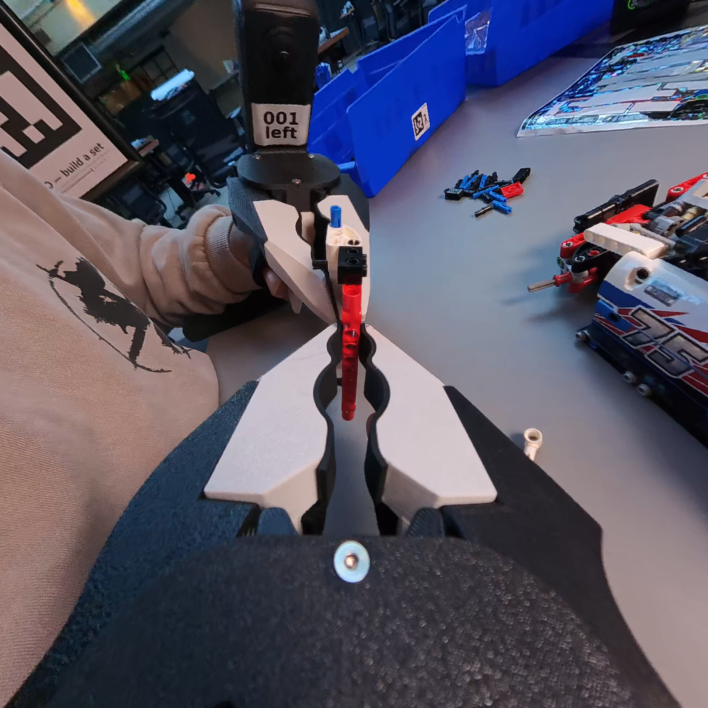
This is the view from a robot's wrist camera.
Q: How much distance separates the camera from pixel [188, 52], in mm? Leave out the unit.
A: 4832
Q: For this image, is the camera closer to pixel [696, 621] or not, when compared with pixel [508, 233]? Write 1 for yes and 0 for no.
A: 1
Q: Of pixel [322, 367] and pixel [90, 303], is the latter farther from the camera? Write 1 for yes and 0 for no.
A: 1
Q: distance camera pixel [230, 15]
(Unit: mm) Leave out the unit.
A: 4688
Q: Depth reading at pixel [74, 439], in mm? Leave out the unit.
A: 178
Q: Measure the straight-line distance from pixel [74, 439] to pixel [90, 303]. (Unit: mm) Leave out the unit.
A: 112
